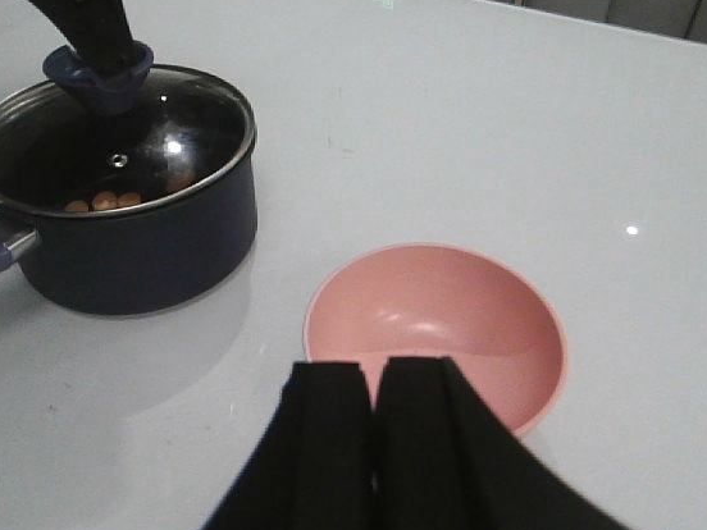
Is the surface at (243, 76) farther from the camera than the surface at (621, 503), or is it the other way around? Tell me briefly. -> The surface at (243, 76) is deeper.
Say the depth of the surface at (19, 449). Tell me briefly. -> The camera is 34.0 cm from the surface at (19, 449).
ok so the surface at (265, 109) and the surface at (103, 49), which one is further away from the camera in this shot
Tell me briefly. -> I'd go with the surface at (265, 109).
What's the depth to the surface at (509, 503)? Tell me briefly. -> Roughly 7.5 cm from the viewpoint.
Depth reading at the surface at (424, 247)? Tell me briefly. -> Depth: 37.5 cm.
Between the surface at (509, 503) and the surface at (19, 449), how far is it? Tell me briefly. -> Around 33.5 cm, point to point.
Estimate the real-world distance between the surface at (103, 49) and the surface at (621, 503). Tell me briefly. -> 35.9 cm
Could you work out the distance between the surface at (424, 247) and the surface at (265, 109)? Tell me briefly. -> It's about 29.1 cm.
